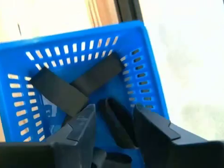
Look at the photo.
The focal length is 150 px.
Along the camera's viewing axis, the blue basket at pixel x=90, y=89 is 141 millimeters out.
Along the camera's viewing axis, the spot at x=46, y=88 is 120 millimeters out.
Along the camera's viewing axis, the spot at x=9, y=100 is 96 millimeters out.
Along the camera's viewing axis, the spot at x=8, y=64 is 102 millimeters out.
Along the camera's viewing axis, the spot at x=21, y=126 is 104 millimeters out.
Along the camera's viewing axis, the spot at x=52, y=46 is 108 millimeters out.
